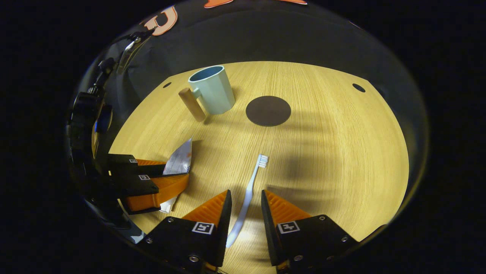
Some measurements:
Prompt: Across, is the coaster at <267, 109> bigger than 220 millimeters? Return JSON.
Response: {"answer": false}

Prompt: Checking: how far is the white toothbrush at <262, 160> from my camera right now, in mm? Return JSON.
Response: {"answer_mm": 176}

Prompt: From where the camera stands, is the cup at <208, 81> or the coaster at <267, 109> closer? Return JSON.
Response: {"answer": "cup"}

